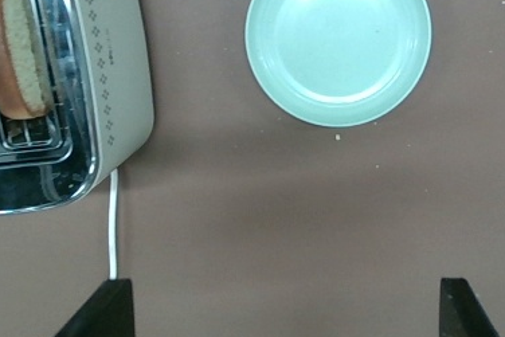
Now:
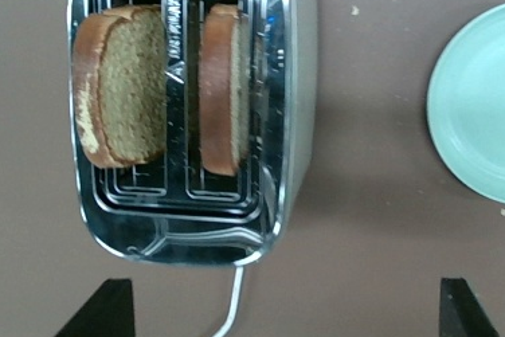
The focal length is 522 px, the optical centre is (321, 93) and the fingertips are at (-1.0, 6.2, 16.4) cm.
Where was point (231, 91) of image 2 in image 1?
[10, 44]
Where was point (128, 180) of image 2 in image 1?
out of view
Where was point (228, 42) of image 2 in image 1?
out of view
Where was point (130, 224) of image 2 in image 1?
out of view
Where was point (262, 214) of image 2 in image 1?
[75, 153]
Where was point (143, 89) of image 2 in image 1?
out of view
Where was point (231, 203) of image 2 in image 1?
[46, 148]
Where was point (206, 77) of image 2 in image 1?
out of view
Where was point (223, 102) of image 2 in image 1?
[2, 53]
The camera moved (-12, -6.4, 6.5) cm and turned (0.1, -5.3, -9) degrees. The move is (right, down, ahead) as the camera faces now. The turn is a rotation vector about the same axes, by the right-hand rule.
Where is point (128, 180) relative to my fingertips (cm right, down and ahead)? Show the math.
Same point in image 1: out of view, so can't triangulate
Depth ≈ 36.2 cm
Right of the camera = (x - centre x) · depth / focal length = (128 - 321) · 36.2 / 522 = -13.4 cm
Down from the camera = (y - centre y) · depth / focal length = (180 - 93) · 36.2 / 522 = 6.0 cm
From the fingertips = (right, down, depth) - fingertips = (-13.4, 6.0, 36.2) - (-1.0, 6.2, 16.4) = (-12.4, -0.2, 19.8) cm
If I closed now, would that point be between the fingertips? no
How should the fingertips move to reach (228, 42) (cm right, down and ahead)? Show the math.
Same point in image 1: out of view, so can't triangulate
Depth ≈ 30.6 cm
Right of the camera = (x - centre x) · depth / focal length = (228 - 321) · 30.6 / 522 = -5.5 cm
Down from the camera = (y - centre y) · depth / focal length = (42 - 93) · 30.6 / 522 = -3.0 cm
From the fingertips = (right, down, depth) - fingertips = (-5.5, -3.0, 30.6) - (-1.0, 6.2, 16.4) = (-4.5, -9.2, 14.2) cm
If I closed now, would that point be between the fingertips? no
